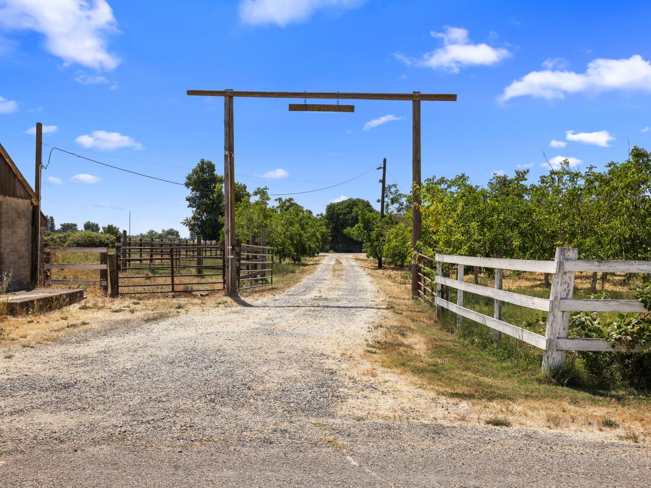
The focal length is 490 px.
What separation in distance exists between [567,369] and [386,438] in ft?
9.96

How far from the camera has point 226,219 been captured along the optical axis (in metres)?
15.1

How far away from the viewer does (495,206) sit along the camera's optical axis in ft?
50.6

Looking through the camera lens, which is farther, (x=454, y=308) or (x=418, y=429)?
(x=454, y=308)

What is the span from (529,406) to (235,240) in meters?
12.9

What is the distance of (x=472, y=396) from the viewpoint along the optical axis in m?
5.35

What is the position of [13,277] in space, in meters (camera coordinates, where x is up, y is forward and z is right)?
(-1.04, 14.93, -9.54)

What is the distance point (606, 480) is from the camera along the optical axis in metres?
3.35

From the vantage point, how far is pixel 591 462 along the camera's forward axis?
366 centimetres

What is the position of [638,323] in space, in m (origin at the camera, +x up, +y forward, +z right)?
(-0.93, 5.76, 3.65)

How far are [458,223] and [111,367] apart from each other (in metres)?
8.58

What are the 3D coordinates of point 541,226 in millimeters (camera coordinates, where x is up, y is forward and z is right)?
(667, 18934, 8306)

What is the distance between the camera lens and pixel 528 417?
4.71m

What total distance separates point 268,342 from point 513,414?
4281 mm

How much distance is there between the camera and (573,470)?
11.6ft

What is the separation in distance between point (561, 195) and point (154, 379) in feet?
60.9

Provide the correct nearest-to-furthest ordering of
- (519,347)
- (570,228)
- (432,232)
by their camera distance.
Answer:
1. (519,347)
2. (432,232)
3. (570,228)

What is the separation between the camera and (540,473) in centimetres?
346

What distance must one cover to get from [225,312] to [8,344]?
478 cm

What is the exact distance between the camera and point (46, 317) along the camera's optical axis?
1043 cm

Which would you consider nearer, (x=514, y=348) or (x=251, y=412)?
(x=251, y=412)

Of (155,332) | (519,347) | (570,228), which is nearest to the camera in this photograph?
(519,347)

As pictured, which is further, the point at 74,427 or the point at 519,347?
the point at 519,347
